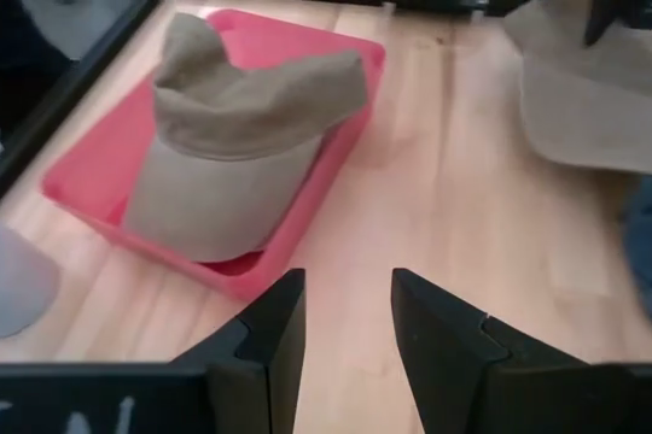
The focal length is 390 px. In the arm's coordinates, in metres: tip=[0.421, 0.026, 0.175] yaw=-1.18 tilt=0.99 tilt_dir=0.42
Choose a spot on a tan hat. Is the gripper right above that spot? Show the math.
Tan hat: pixel (601, 98)
Going straight down, the gripper lands at: (343, 415)
Offset right in the picture ~ 0.237 m
Offset up in the picture ~ 0.241 m
Picture right, in the arm's axes = (cos(yaw), sin(yaw)) = (cos(-1.18), sin(-1.18)) = (0.381, -0.925)
Picture up, in the arm's axes = (-sin(yaw), cos(yaw)) = (0.925, 0.381)
Move = offset right * picture right + offset up * picture up = 0.237 * (0.381, -0.925) + 0.241 * (0.925, 0.381) = (0.313, -0.127) m
New position = tip + move = (0.421, 0.026) + (0.313, -0.127) = (0.734, -0.101) m
Distance to move = sqrt(0.313**2 + (-0.127)**2) = 0.338 m
Lined up (within 0.02 m)? 0.338 >= 0.02, so no
